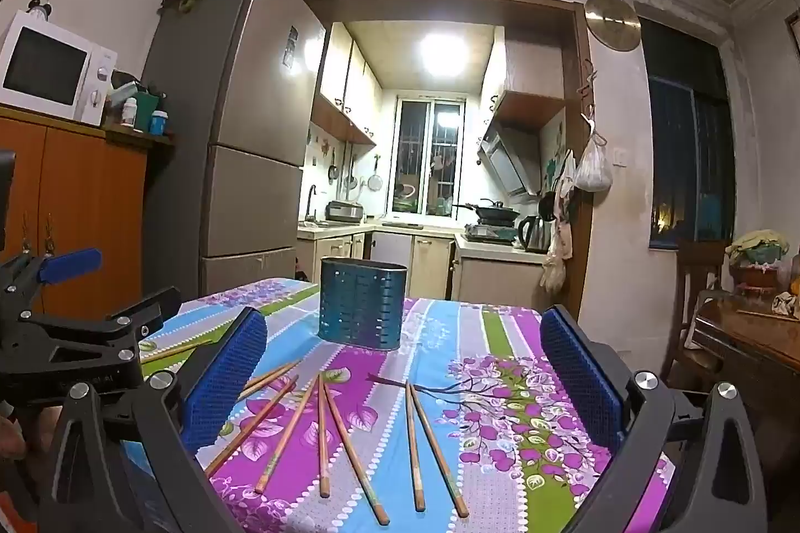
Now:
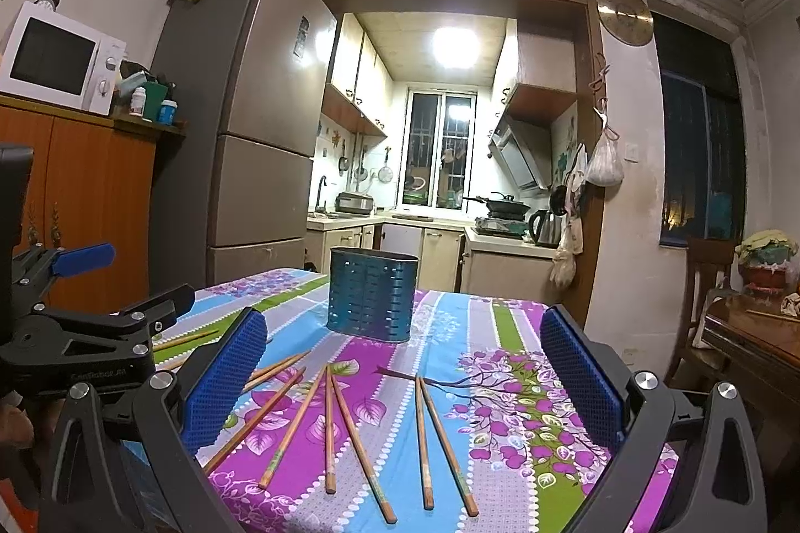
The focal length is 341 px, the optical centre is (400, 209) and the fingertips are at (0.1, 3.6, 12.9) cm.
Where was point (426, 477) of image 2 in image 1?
[417, 480]
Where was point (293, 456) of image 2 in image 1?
[288, 461]
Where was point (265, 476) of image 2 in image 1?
[261, 481]
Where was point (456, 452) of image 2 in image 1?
[446, 456]
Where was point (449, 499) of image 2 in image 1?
[438, 501]
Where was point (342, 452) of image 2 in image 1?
[335, 457]
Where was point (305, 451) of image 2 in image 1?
[300, 456]
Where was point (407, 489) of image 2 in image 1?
[400, 492]
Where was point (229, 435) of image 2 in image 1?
[225, 442]
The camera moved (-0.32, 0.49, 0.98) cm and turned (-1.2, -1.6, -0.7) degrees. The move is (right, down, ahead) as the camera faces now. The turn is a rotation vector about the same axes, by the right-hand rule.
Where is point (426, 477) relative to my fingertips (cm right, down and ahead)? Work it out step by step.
Match in image 1: (417, 480)
Lens distortion: too large to triangulate
Estimated depth ≈ 21.4 cm
Right of the camera ≈ 2.1 cm
Down from the camera ≈ 21.9 cm
From the fingertips = (right, down, depth) − fingertips = (2.1, 21.9, 21.4) − (0.1, 3.6, 12.9) = (2.0, 18.3, 8.5) cm
Is that point where the fingertips would close? no
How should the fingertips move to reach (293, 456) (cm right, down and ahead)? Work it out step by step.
Match in image 1: (288, 461)
Lens distortion: too large to triangulate
Estimated depth ≈ 22.3 cm
Right of the camera ≈ -9.1 cm
Down from the camera ≈ 21.1 cm
From the fingertips = (right, down, depth) − fingertips = (-9.1, 21.1, 22.3) − (0.1, 3.6, 12.9) = (-9.2, 17.5, 9.4) cm
Is that point where the fingertips would close? no
